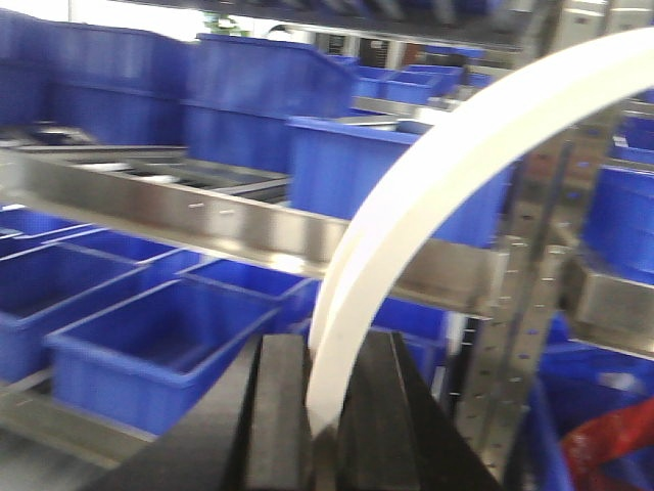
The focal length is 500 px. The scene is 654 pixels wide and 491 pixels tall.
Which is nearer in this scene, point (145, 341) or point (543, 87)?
point (543, 87)

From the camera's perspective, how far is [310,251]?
0.827 m

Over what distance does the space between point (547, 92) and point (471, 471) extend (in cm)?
5.5

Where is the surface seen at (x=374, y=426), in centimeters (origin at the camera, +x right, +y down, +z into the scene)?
(0.9, 3.1, 7.8)

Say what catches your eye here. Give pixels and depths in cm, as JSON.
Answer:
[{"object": "white PVC pipe", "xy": [409, 195], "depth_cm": 8.0}]

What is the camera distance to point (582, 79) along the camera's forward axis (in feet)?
0.245

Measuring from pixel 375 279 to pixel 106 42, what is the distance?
1336 mm

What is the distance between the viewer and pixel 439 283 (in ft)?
2.733

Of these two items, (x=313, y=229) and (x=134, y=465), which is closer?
(x=134, y=465)

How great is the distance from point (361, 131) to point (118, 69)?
82.8cm

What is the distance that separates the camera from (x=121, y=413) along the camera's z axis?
1.123 m

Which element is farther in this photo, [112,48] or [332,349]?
[112,48]

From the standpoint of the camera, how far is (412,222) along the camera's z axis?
7.9 cm

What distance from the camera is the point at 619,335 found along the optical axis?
780mm

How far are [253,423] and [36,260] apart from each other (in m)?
1.717

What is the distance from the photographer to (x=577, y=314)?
784 millimetres

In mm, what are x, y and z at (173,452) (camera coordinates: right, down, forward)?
(-19, 31, 70)

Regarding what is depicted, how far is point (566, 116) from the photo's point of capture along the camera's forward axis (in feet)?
0.249
